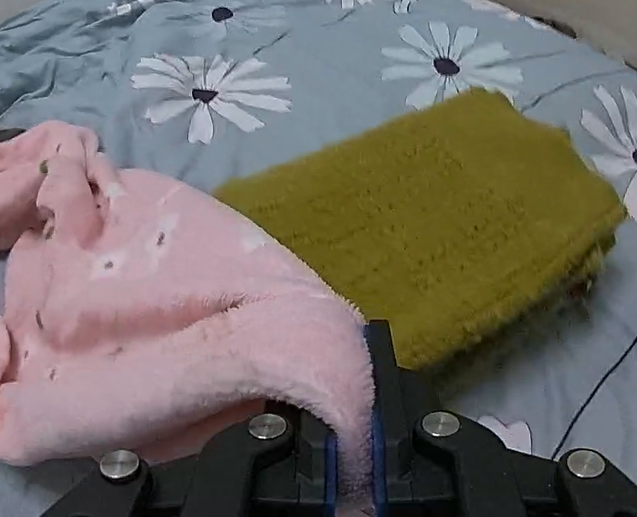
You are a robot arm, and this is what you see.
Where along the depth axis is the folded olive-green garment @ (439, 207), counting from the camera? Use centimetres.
About 31.4 centimetres.

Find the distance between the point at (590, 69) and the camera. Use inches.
The camera is 16.9 inches from the point at (590, 69).

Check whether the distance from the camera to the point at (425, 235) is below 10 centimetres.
No

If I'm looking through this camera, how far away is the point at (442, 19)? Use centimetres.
About 58.8 centimetres from the camera.

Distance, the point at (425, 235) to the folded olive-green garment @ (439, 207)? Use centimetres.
About 2.6 centimetres apart.

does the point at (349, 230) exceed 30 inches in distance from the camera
No

